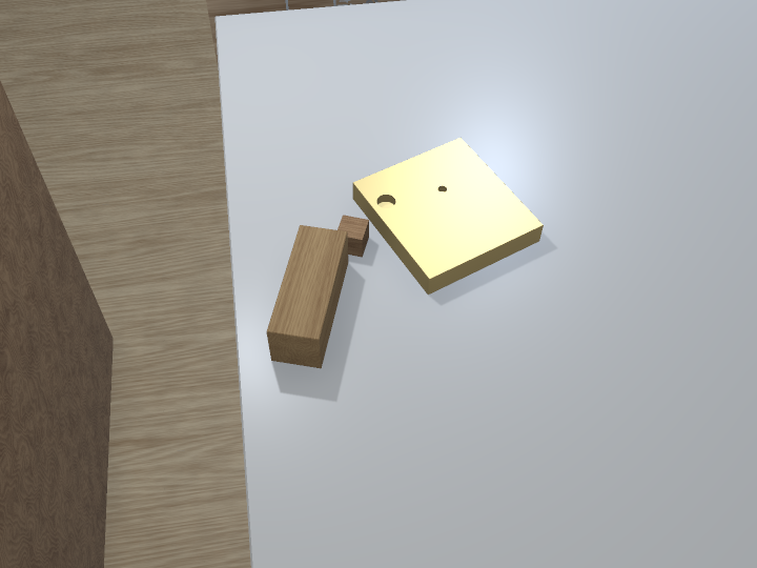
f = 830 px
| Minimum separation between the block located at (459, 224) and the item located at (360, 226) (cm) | 1.5 centimeters |
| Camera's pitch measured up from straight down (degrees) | 37 degrees |
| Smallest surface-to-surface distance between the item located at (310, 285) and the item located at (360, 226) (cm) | 1.3 centimeters |
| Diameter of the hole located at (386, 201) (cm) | 2.4 centimeters |
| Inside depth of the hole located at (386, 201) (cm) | 1.3 centimeters |
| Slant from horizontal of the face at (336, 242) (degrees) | 0 degrees |
